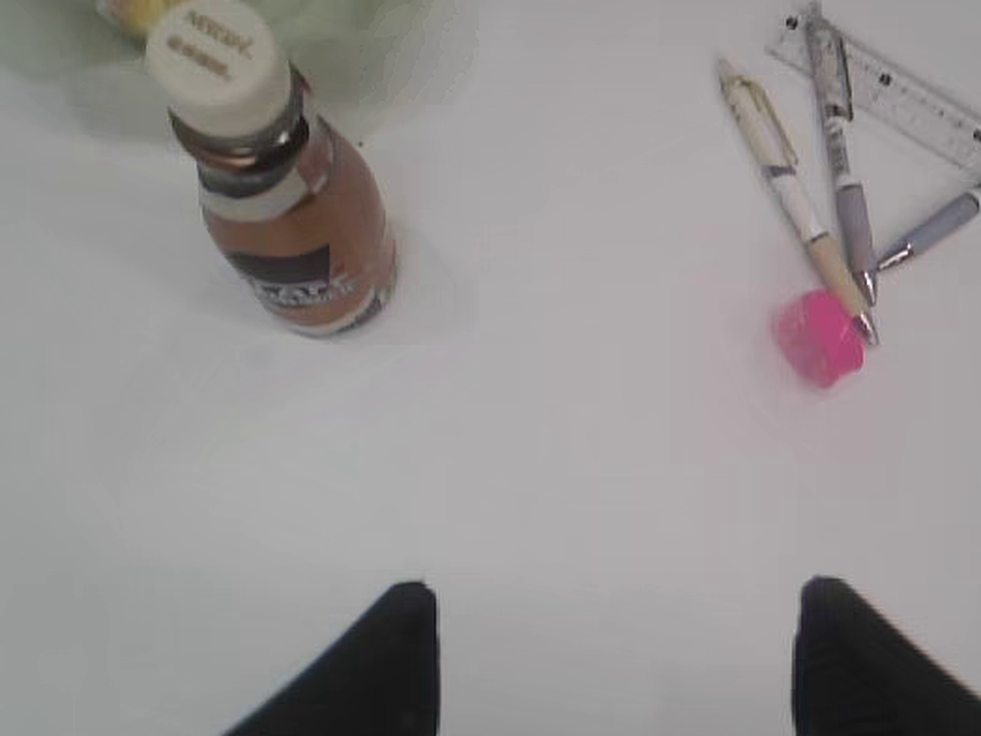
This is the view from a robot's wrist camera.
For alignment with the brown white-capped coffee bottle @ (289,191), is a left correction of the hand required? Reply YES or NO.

YES

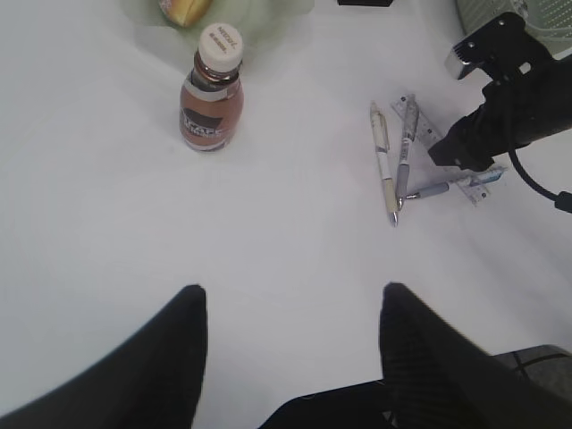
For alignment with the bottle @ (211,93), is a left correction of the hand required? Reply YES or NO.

YES

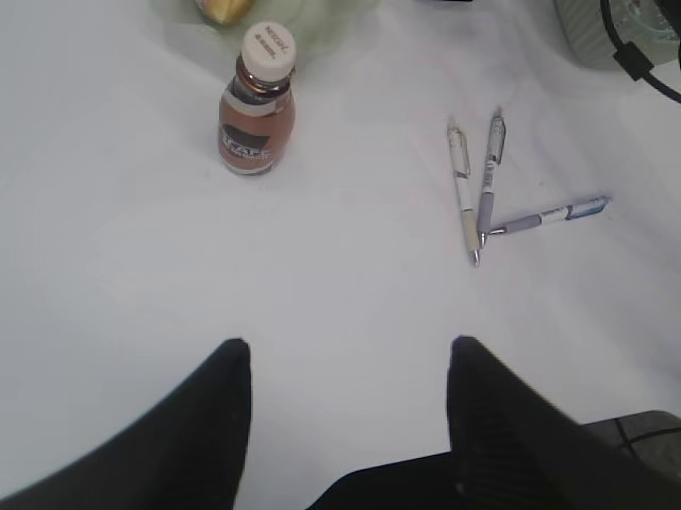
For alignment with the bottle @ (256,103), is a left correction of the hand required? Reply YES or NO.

YES

